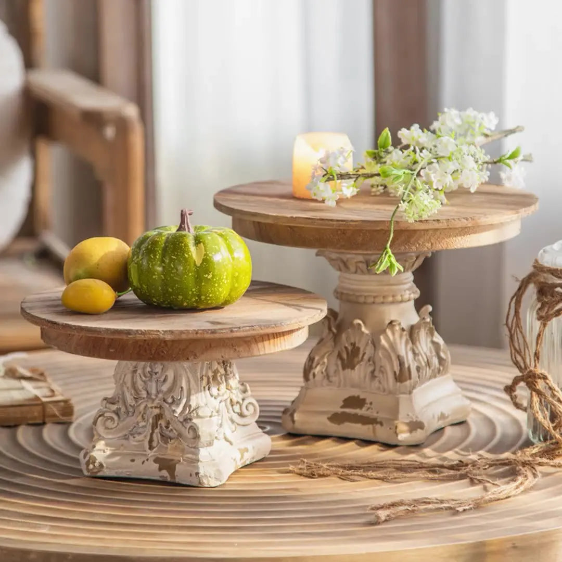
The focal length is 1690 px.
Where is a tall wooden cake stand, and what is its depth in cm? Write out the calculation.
Pixel: (374, 309)
Edge pixels: (365, 192), (387, 442)
Span in pixels = √((387 - 365)² + (442 - 192)²) = 251 px
Real span ≈ 23.5 cm
Depth = focal length · real span / span in pixels = 1690 · 23.5 / 251 = 158.2 cm
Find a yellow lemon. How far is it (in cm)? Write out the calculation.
Pixel: (99, 262)
Edge pixels: (64, 260), (126, 264)
Span in pixels = √((126 - 64)² + (264 - 260)²) = 62 px
Real span ≈ 5.4 cm
Depth = focal length · real span / span in pixels = 1690 · 5.4 / 62 = 147.2 cm
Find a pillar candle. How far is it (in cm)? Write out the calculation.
Pixel: (311, 156)
Edge pixels: (293, 194), (334, 132)
Span in pixels = √((334 - 293)² + (194 - 132)²) = 74 px
Real span ≈ 7.2 cm
Depth = focal length · real span / span in pixels = 1690 · 7.2 / 74 = 164.4 cm
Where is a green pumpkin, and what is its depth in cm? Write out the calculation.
Pixel: (189, 266)
Edge pixels: (127, 266), (251, 266)
Span in pixels = 251 - 127 = 124 px
Real span ≈ 10.4 cm
Depth = focal length · real span / span in pixels = 1690 · 10.4 / 124 = 141.7 cm
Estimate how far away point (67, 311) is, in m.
1.429
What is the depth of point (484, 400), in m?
1.712
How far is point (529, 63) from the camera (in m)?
2.185
